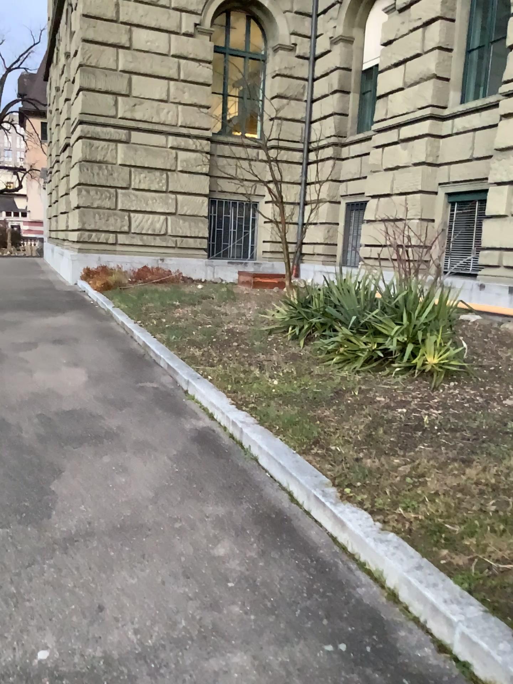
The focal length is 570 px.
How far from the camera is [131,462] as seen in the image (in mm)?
3258

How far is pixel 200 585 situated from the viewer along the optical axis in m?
2.16

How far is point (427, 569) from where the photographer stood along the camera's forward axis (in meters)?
2.11

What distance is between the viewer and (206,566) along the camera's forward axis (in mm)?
2281

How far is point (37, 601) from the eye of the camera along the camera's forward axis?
2014mm

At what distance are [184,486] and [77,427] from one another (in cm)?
113

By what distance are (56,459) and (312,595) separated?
1782mm

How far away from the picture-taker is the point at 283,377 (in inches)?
188

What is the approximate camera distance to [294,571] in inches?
89.4

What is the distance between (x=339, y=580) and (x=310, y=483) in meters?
0.65

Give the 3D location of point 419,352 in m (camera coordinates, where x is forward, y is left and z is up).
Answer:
(5.00, -1.45, -0.16)

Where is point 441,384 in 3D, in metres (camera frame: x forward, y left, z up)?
(4.54, -1.49, -0.40)

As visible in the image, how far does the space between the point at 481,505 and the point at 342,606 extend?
0.84m

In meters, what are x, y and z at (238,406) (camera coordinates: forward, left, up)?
(4.07, 0.13, -0.52)

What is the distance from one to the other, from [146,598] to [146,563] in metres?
0.22

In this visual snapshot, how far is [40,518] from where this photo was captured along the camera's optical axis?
2.60 meters

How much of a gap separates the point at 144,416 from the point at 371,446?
65.5 inches

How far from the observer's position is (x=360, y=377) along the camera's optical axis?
15.7 feet
